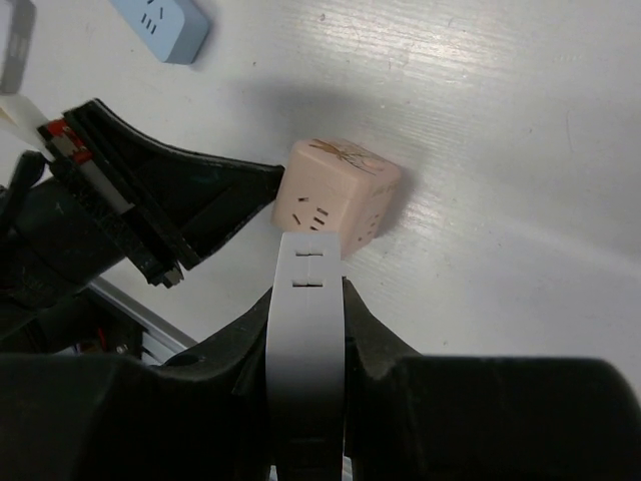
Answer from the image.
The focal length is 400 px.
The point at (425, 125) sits 0.244 m from the camera.
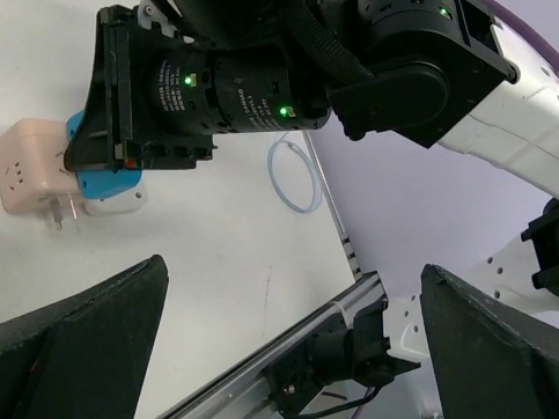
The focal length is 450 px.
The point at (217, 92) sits 0.252 m from the camera.
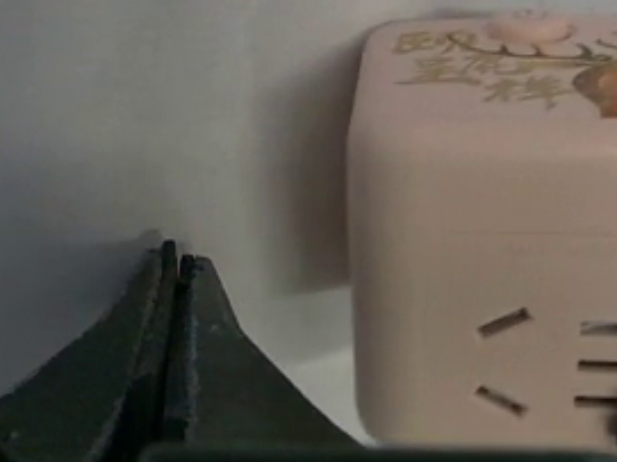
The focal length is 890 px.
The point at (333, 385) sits 0.195 m from the camera.
